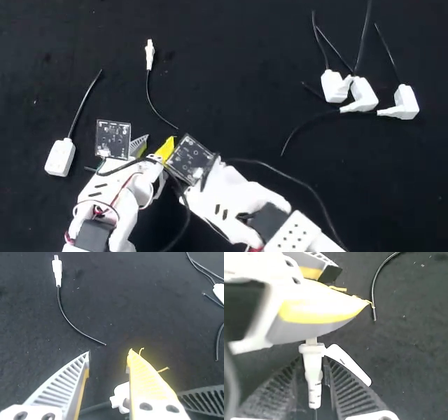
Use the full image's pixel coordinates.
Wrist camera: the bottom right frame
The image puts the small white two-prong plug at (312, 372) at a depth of twelve centimetres.
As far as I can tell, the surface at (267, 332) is seven centimetres from the camera.
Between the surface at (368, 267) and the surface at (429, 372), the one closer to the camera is the surface at (429, 372).
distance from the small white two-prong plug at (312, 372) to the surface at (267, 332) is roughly five centimetres
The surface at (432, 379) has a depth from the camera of nineteen centimetres.
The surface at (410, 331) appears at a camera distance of twenty-one centimetres.
